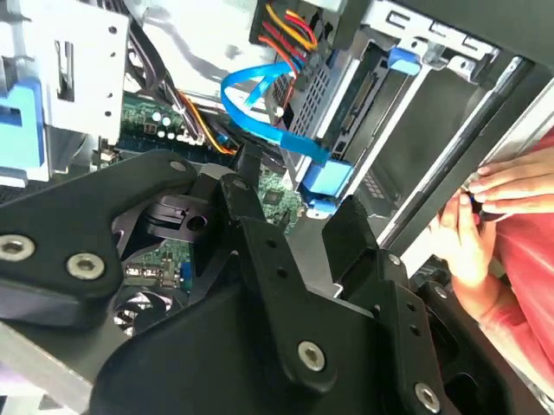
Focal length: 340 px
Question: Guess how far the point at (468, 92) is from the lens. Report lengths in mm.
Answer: 230

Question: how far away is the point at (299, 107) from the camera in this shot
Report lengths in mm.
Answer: 260

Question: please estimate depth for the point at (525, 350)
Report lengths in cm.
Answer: 66.3

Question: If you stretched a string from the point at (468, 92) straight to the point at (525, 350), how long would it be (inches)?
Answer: 26.4

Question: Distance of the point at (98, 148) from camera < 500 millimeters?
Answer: Yes.

